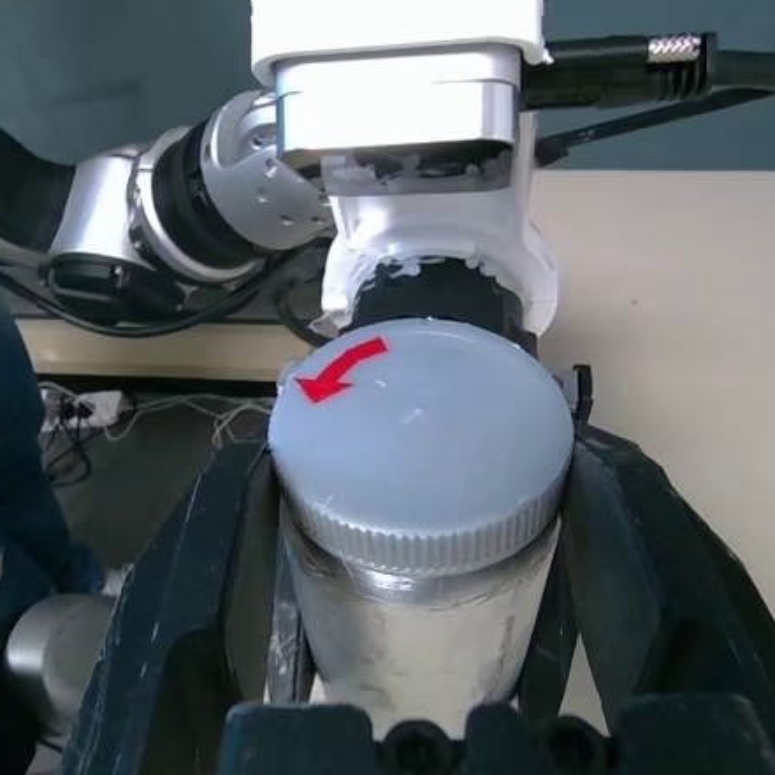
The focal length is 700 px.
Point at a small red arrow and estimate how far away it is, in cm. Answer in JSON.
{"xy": [329, 383], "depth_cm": 12.9}
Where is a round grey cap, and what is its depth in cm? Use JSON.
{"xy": [422, 434], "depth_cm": 12.0}
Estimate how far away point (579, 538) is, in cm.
11.4
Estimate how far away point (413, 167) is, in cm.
15.8
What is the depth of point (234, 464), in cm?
11.0
